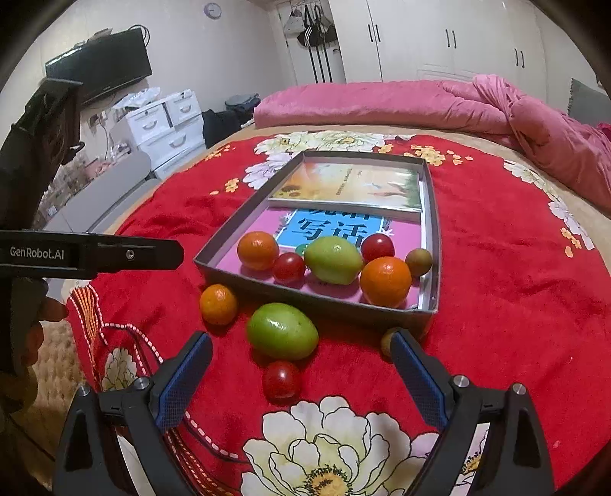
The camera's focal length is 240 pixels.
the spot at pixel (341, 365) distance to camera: 16 cm
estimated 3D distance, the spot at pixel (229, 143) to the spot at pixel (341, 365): 68 cm
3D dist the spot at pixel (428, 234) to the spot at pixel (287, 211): 18 cm
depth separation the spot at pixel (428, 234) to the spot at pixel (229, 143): 39 cm
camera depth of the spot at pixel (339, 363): 16 cm
